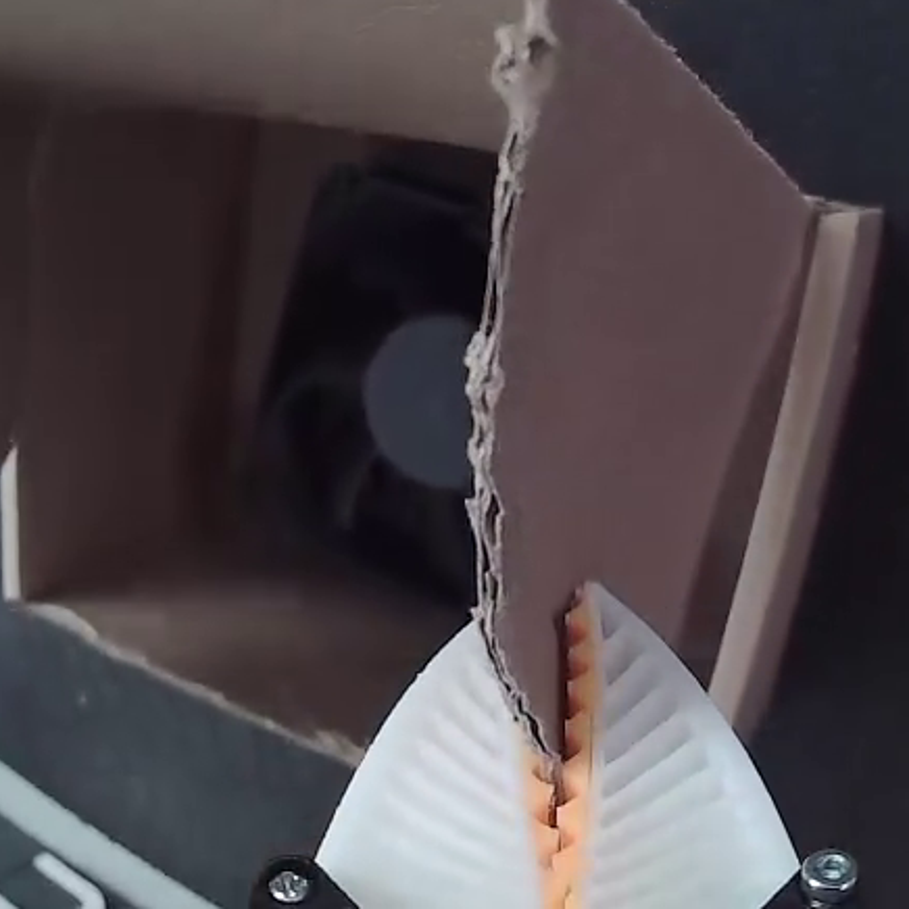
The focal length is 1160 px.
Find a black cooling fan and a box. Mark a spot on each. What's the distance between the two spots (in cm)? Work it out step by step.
Black cooling fan: pixel (367, 424), depth ≈ 28.1 cm
Box: pixel (28, 253), depth ≈ 24.2 cm
Offset in the image plane ≈ 8.7 cm
Depth offset = 28.1 − 24.2 = 3.9 cm
Straight-line distance = √(offset in the image plane² + depth offset²) = √(8.7² + 3.9²) = 9.5 cm
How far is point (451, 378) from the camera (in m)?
0.266
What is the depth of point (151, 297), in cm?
28.6
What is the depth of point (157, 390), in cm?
29.8
